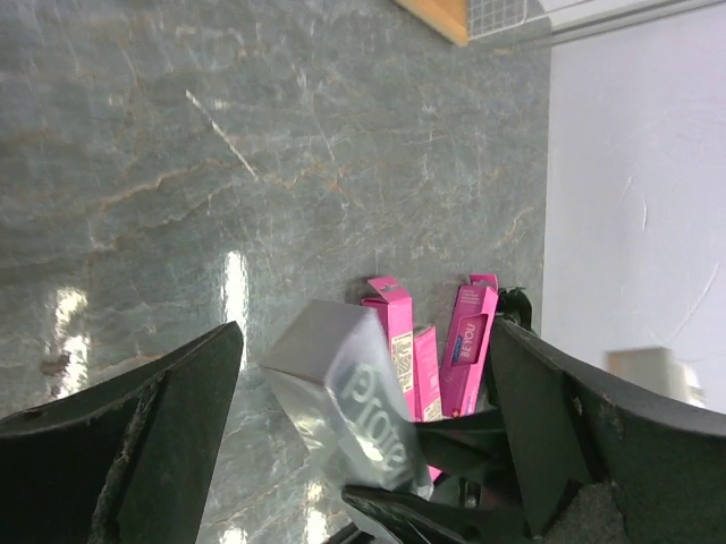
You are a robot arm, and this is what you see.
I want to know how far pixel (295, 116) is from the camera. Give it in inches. 12.7 in
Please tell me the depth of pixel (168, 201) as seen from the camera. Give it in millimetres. 249 mm
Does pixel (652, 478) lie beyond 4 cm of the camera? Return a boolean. true
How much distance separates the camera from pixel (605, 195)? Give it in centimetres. 82.7 cm
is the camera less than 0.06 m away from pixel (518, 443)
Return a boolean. false
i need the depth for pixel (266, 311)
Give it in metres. 0.309 m
